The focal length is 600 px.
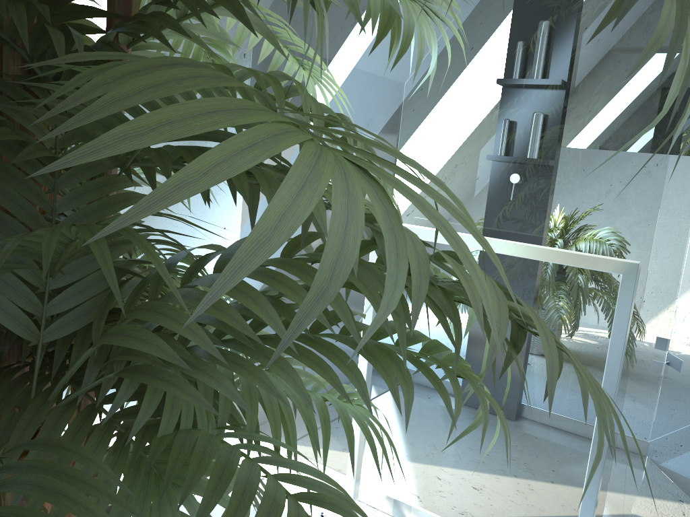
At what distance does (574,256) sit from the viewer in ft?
4.16

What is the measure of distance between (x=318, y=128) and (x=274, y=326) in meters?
0.19

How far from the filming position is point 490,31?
1.46 metres

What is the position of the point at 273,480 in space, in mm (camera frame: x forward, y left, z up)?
(395, 47, -147)

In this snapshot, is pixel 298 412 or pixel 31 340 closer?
pixel 31 340

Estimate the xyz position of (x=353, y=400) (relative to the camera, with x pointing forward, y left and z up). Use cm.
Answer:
(60, -1, -14)

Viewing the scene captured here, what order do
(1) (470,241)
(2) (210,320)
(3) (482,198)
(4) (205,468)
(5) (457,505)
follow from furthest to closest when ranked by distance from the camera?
1. (5) (457,505)
2. (3) (482,198)
3. (1) (470,241)
4. (2) (210,320)
5. (4) (205,468)

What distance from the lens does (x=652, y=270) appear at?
2.21 metres

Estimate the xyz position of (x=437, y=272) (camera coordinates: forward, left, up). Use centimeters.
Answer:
(53, -8, -1)

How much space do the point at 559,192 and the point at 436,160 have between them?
327 millimetres

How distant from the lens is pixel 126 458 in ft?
1.42

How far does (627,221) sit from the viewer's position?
4.34ft

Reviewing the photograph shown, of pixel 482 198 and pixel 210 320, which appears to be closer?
pixel 210 320

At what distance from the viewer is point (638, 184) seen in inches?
51.3

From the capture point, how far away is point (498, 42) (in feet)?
4.75

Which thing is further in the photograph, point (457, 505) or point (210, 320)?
point (457, 505)

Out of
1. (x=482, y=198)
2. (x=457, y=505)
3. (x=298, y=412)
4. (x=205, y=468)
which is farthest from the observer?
(x=298, y=412)

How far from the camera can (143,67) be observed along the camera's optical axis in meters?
0.21

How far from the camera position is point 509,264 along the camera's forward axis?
1.48m

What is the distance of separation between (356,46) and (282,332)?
56.4 inches

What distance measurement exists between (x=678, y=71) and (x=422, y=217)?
3.94 feet

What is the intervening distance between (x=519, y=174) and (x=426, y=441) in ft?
2.52

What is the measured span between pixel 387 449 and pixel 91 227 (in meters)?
1.53
